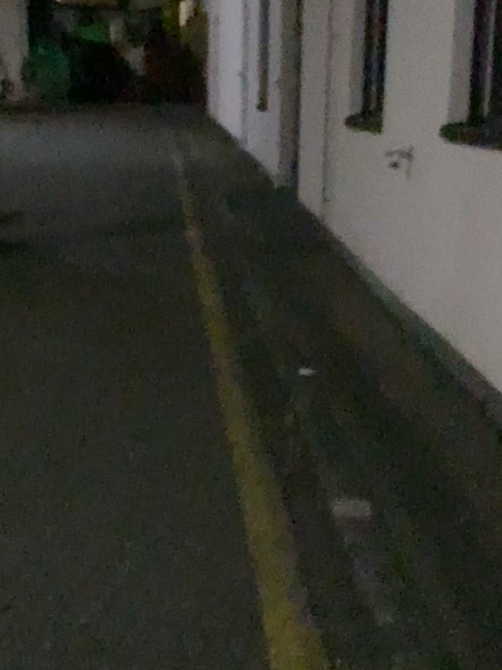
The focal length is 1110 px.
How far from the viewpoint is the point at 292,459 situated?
3946 mm

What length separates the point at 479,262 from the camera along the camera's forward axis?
439 centimetres

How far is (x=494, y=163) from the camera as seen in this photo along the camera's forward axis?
4220mm

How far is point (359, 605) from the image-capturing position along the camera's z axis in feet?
9.56

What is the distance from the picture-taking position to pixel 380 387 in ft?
15.5

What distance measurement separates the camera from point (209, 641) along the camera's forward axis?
272 centimetres

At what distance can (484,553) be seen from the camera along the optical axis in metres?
3.16

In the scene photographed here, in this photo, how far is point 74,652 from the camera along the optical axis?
8.59 ft

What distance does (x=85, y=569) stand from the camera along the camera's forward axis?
3.07 metres
